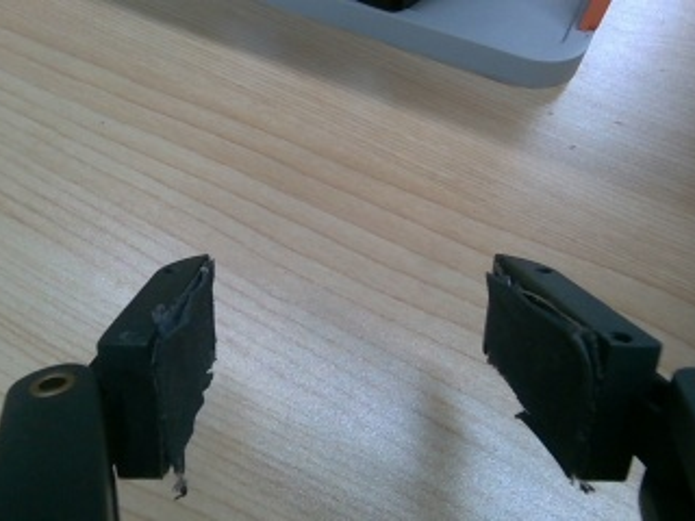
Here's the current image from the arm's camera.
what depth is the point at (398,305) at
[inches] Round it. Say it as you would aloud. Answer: Six inches.
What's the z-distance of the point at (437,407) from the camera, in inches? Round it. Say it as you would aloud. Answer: Five inches.
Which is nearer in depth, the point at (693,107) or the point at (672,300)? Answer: The point at (672,300).
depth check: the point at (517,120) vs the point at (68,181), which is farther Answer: The point at (517,120).
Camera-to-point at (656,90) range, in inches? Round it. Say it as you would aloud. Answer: Eight inches.
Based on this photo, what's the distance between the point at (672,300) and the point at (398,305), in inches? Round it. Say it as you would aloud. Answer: Three inches.
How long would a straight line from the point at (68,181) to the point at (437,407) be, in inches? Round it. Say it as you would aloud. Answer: Six inches.
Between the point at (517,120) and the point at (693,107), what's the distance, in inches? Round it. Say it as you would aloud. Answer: Three inches.
